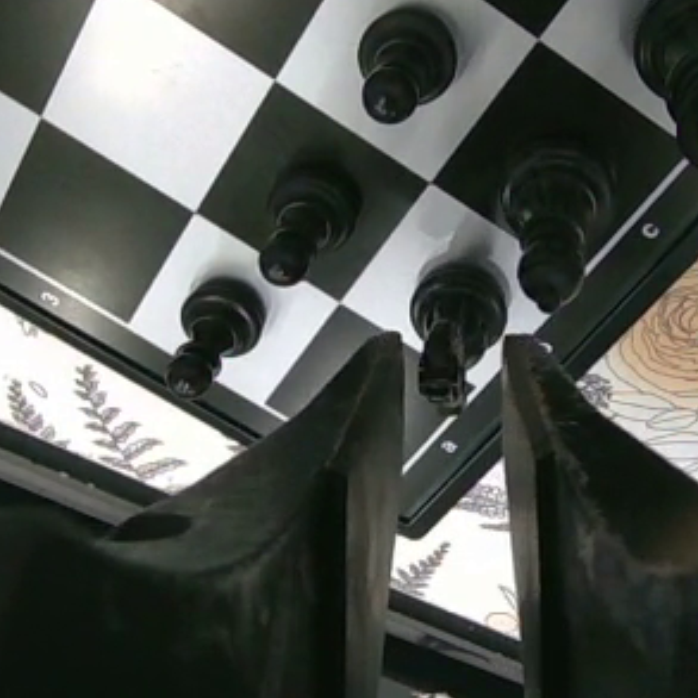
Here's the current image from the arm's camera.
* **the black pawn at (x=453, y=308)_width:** 1.6 centimeters
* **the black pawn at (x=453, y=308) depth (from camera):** 16.5 centimeters
